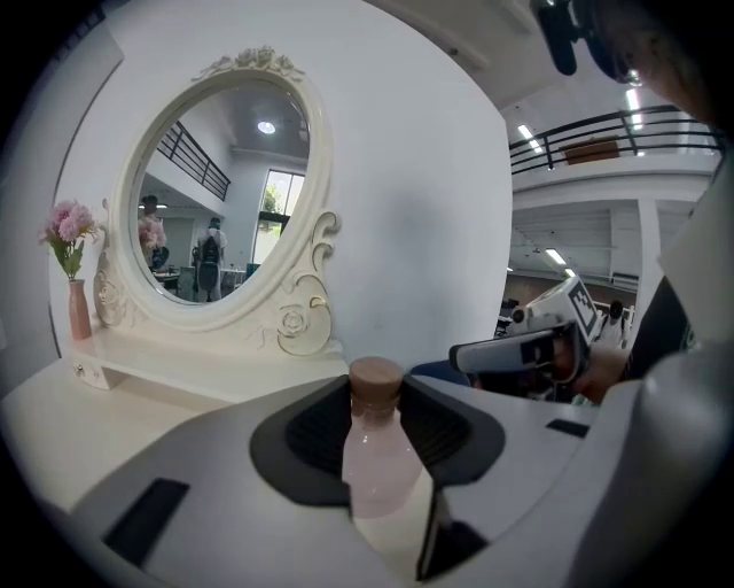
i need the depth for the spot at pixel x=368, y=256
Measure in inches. In this image, the depth of the spot at pixel x=368, y=256 is roughly 16.4 inches.
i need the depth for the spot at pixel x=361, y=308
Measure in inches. In this image, the depth of the spot at pixel x=361, y=308 is roughly 16.9 inches.
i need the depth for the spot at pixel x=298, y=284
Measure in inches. In this image, the depth of the spot at pixel x=298, y=284 is roughly 13.1 inches.
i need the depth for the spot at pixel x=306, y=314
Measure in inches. In this image, the depth of the spot at pixel x=306, y=314 is roughly 13.6 inches.
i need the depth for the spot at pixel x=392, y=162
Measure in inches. In this image, the depth of the spot at pixel x=392, y=162 is roughly 15.3 inches.
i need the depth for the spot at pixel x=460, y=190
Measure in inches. In this image, the depth of the spot at pixel x=460, y=190 is roughly 19.0 inches.
